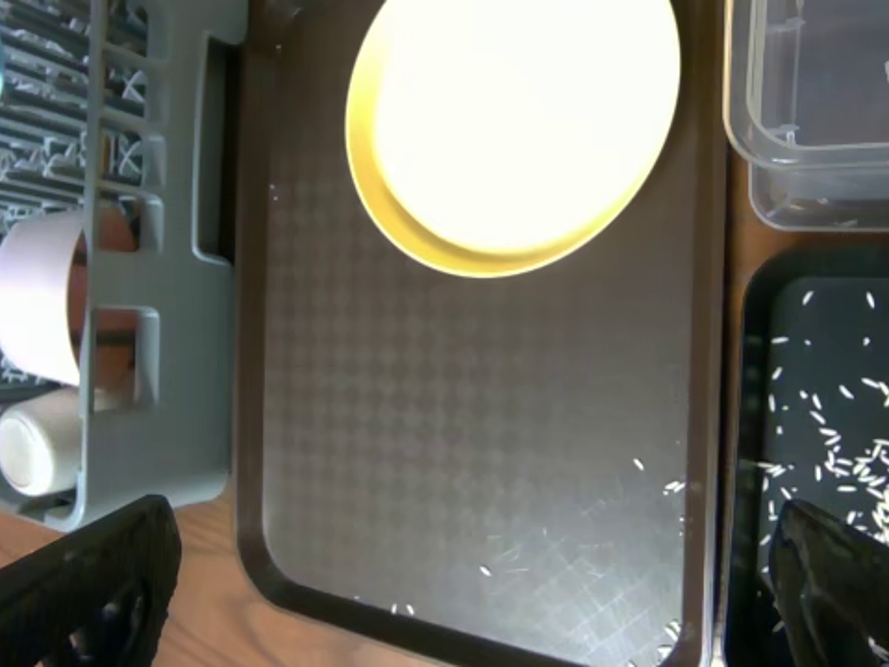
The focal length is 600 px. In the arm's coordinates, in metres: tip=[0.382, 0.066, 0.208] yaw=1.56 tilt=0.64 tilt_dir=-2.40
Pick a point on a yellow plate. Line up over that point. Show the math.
Yellow plate: pixel (560, 184)
Spot straight below the gripper: (672, 412)
Gap right in the picture ≈ -0.054 m
Gap up in the picture ≈ 0.115 m
Picture right, in the arm's axes = (cos(yaw), sin(yaw)) = (cos(1.56), sin(1.56)) = (0.011, 1.000)
Picture up, in the arm's axes = (-sin(yaw), cos(yaw)) = (-1.000, 0.011)
Move = gap right · picture right + gap up · picture up = -0.054 · (0.011, 1.000) + 0.115 · (-1.000, 0.011) = (-0.116, -0.053) m
Goal = tip + move = (0.382, 0.066) + (-0.116, -0.053) = (0.266, 0.013) m
Length of the move = √((-0.116)² + (-0.053)²) = 0.128 m
Lined up before the move (within 0.02 m)? 0.128 ≥ 0.02, so no
